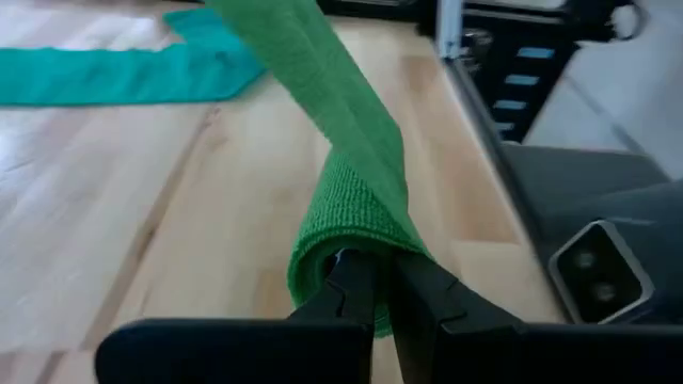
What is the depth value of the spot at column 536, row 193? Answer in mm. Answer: 254 millimeters
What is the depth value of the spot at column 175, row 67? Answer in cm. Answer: 32.6 centimeters
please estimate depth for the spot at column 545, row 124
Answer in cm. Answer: 171.7 centimeters
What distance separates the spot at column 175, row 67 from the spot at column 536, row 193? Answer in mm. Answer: 333 millimeters
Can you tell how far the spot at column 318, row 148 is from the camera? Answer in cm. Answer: 26.8 centimeters
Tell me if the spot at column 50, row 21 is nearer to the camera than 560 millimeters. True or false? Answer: True
